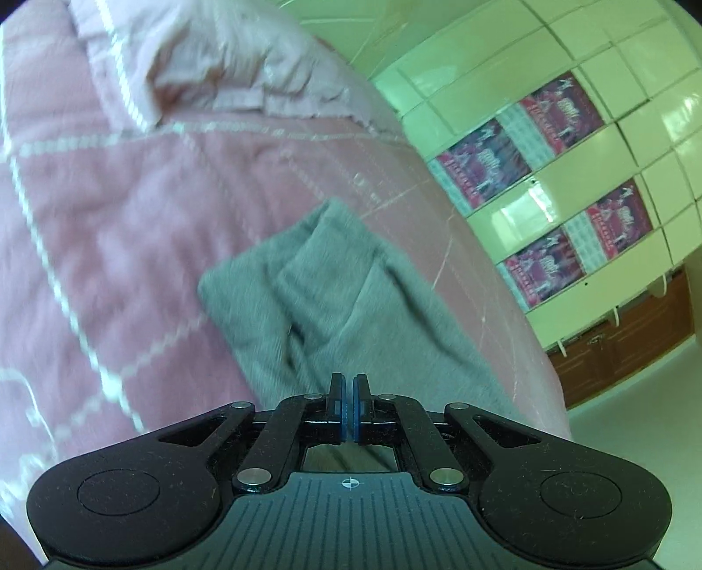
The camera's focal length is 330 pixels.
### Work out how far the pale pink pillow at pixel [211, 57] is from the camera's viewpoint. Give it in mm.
around 212 mm

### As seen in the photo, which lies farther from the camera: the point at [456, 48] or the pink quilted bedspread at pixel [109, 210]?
the point at [456, 48]

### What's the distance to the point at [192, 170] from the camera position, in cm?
around 18.9 cm

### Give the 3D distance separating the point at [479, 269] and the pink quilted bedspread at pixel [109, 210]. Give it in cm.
around 88.3 cm

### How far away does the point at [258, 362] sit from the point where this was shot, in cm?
around 13.9 cm

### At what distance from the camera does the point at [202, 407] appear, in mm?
around 121 mm

